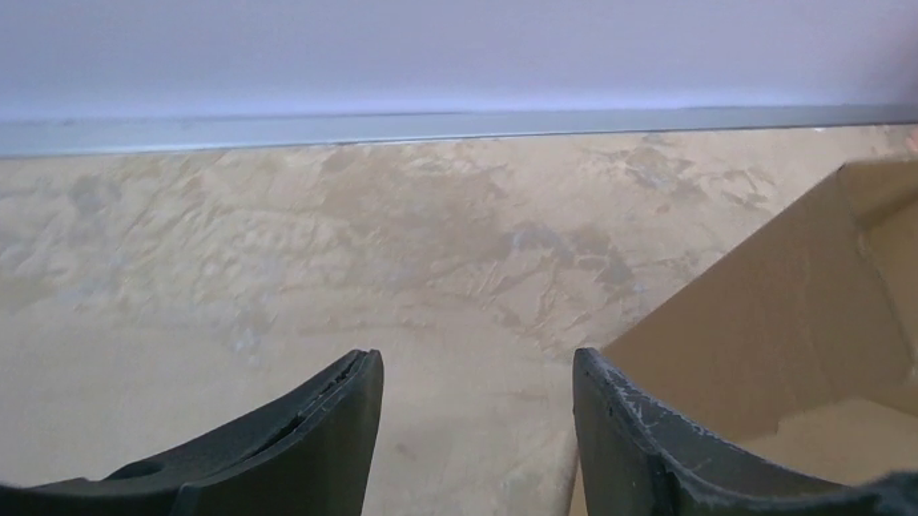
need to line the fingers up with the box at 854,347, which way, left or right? right
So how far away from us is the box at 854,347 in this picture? 166mm
